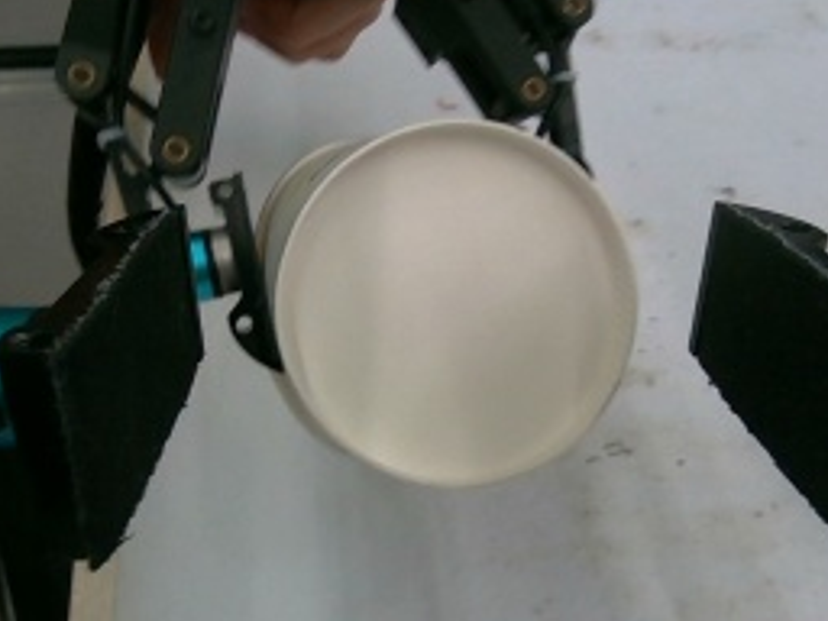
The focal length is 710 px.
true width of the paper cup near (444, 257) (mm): 48
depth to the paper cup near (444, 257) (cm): 9.5
